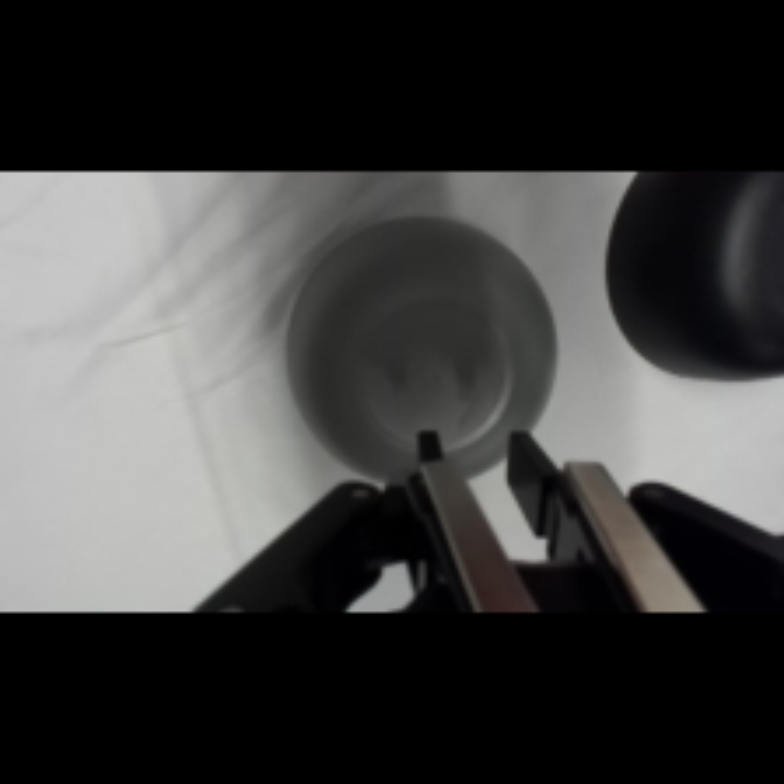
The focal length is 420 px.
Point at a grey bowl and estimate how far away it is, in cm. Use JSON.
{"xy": [404, 330], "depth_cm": 21.6}
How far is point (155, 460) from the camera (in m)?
0.29
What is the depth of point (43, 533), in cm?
29.6
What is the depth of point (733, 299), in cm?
24.3
